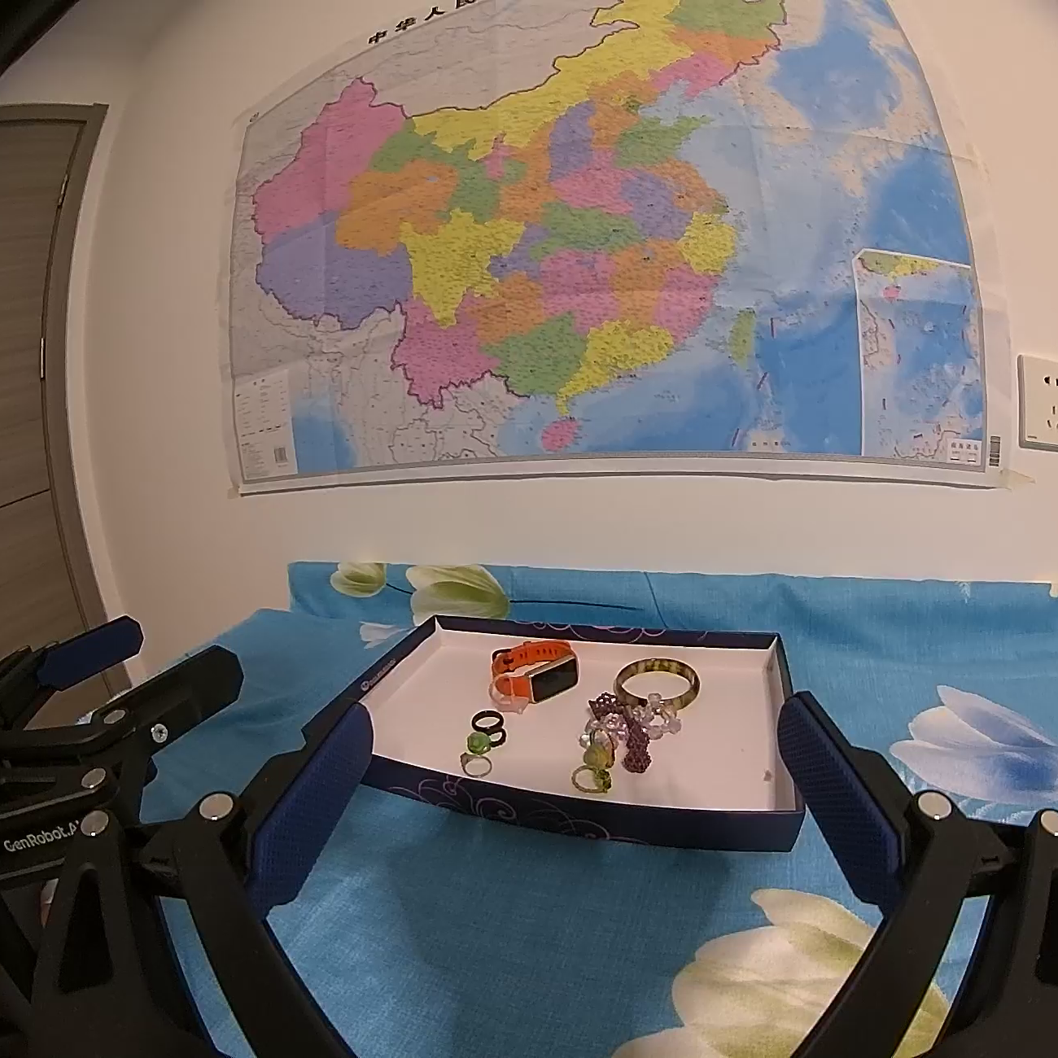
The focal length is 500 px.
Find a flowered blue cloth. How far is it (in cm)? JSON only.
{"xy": [435, 931], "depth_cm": 17.6}
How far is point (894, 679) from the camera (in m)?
0.318
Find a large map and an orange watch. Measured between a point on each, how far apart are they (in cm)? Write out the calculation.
Large map: at (553, 233), depth ≈ 38.8 cm
Orange watch: at (553, 677), depth ≈ 35.5 cm
Difference in the image plane ≈ 38.7 cm
Depth difference = 38.8 - 35.5 = 3.3 cm
Distance = √(difference in the image plane² + depth difference²) = √(38.7² + 3.3²) = 38.8 cm
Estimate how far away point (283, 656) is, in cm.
43.0
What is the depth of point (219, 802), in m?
0.061
